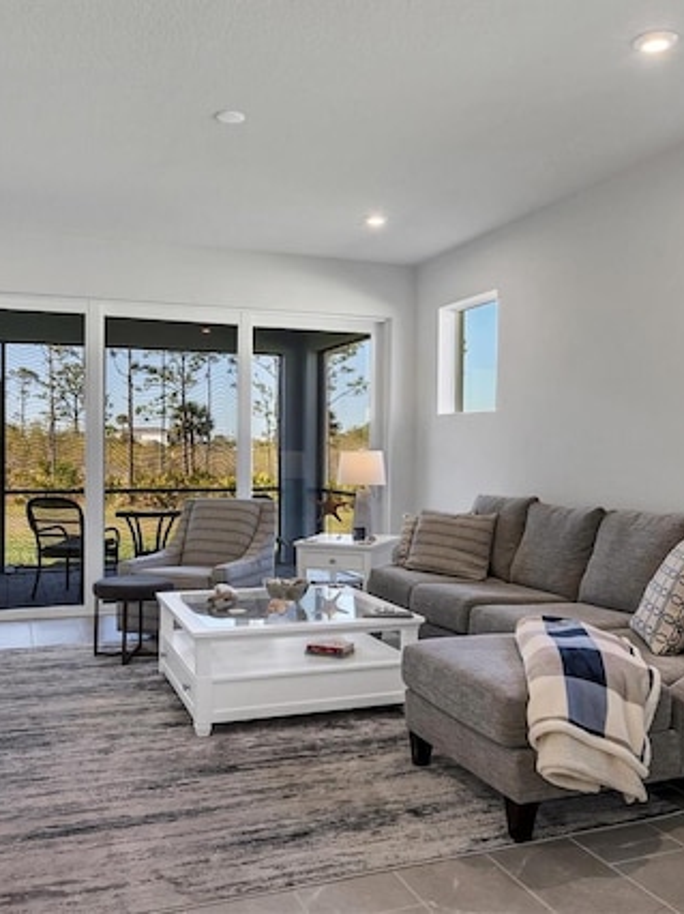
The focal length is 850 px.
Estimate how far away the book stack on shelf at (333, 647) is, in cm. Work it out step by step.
Edge pixels: (305, 647), (355, 647)
Real size ≈ 23.3 cm
Size in the image = 355 − 305 = 50 px
Distance from the camera = focal length × real size ÷ size in the image = 850 × 23.3 ÷ 50 = 396.1 cm
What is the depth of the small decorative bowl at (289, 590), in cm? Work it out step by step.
Edge pixels: (264, 587), (308, 586)
Real size ≈ 22.3 cm
Size in the image = √((308 − 264)² + (587 − 586)²) = 44 px
Distance from the camera = focal length × real size ÷ size in the image = 850 × 22.3 ÷ 44 = 430.8 cm
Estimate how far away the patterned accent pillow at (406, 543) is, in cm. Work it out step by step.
Edge pixels: (411, 514), (398, 566)
Real size ≈ 33.0 cm
Size in the image = √((411 − 398)² + (566 − 514)²) = 54 px
Distance from the camera = focal length × real size ÷ size in the image = 850 × 33.0 ÷ 54 = 519.4 cm
